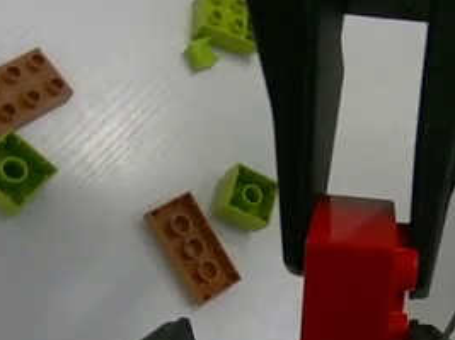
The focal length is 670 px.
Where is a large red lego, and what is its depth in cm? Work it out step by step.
Location: (360, 257)
Endpoints: (305, 283), (410, 290)
Size in the image = sqrt((410 - 305)^2 + (290 - 283)^2) = 105 px
Actual size ≈ 2.3 cm
Distance from the camera = focal length * actual size / size in the image = 670 * 2.3 / 105 = 14.7 cm
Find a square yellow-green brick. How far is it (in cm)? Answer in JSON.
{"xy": [220, 19], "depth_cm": 43.8}
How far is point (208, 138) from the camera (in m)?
0.436
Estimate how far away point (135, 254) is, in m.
0.391
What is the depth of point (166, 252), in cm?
39.8
